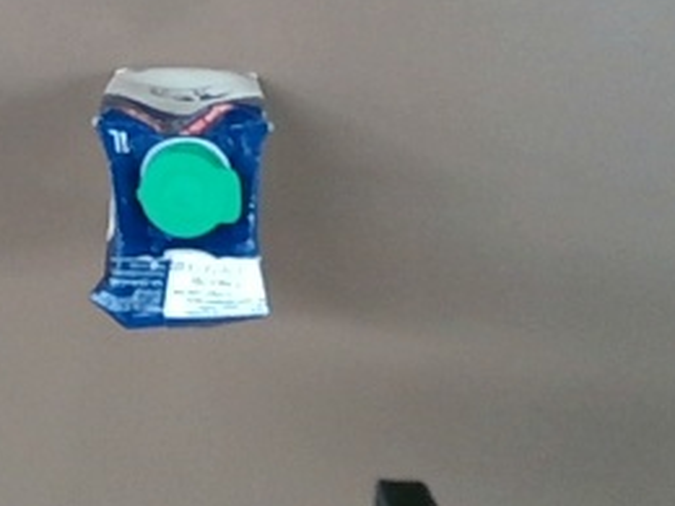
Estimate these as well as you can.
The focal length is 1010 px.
I want to know how far the surface at (185, 341) is from the camera. Answer: Approximately 55.8 cm.
Compute the depth of the surface at (162, 37) in camera coordinates. Answer: Approximately 51.4 cm.
Report the depth value at the surface at (94, 73). Answer: Approximately 51.4 cm.
Tell me if the surface at (315, 253) is beyond 100 cm from the camera. Write 1 for yes and 0 for no. Answer: 0
